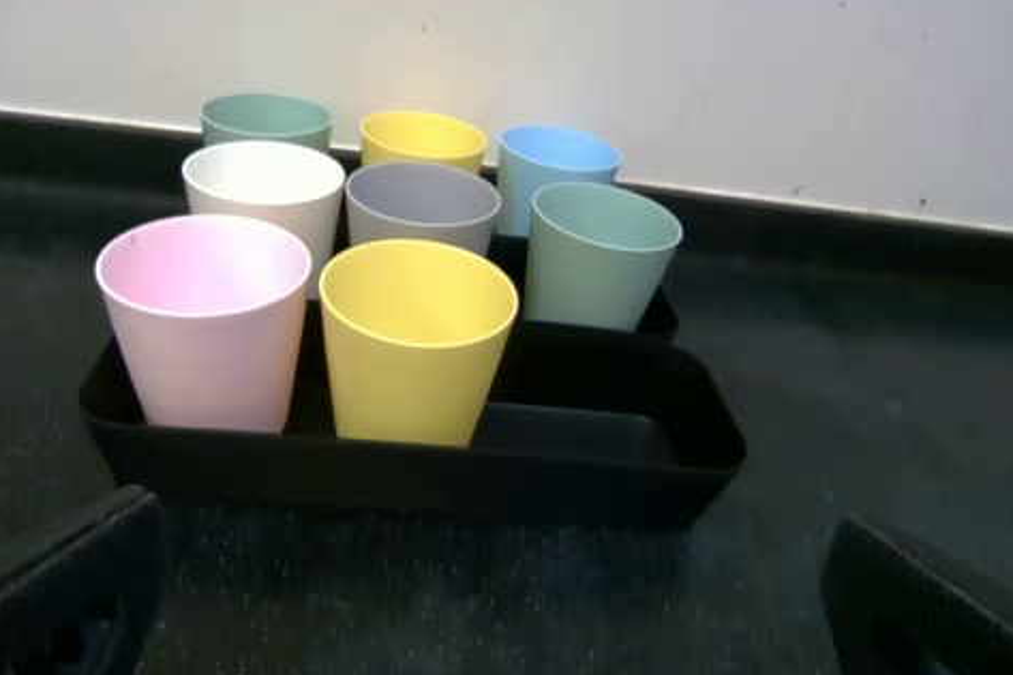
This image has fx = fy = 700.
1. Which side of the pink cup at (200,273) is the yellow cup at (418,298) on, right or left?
right
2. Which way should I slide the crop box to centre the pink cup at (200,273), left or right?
left
